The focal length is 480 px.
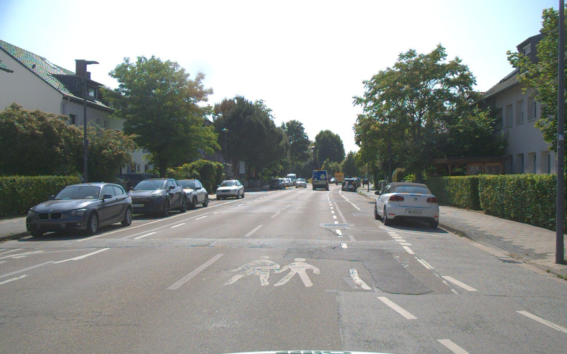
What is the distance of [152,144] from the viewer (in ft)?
117

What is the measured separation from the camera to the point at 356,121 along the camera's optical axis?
38.5 metres

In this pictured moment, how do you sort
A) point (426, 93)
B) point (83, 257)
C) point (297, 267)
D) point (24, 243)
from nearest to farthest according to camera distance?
point (297, 267), point (83, 257), point (24, 243), point (426, 93)

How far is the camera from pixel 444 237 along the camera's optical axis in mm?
12528

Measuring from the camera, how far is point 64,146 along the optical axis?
24.2 metres

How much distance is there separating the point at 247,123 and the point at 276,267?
2311 inches

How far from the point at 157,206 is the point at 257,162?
5624 centimetres

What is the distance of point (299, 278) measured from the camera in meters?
6.99

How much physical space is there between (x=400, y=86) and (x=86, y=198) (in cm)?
2432

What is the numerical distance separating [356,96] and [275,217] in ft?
67.4

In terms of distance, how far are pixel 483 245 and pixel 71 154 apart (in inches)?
819

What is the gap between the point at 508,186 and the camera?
16.6 meters

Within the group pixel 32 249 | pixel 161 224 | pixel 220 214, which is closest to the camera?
pixel 32 249

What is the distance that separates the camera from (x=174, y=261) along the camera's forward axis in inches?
334

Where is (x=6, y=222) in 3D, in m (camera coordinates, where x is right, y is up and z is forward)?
(-9.61, -1.57, 16.29)

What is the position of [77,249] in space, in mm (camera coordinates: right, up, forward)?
(-4600, -1577, 10413)

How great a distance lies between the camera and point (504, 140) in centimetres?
2995

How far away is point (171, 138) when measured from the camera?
112 ft

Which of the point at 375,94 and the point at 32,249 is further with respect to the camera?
the point at 375,94

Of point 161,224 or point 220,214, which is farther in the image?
point 220,214

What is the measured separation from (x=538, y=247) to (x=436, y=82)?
26.0m

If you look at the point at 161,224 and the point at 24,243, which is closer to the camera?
the point at 24,243

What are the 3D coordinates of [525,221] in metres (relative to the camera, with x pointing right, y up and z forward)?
(7.75, -1.47, 15.57)
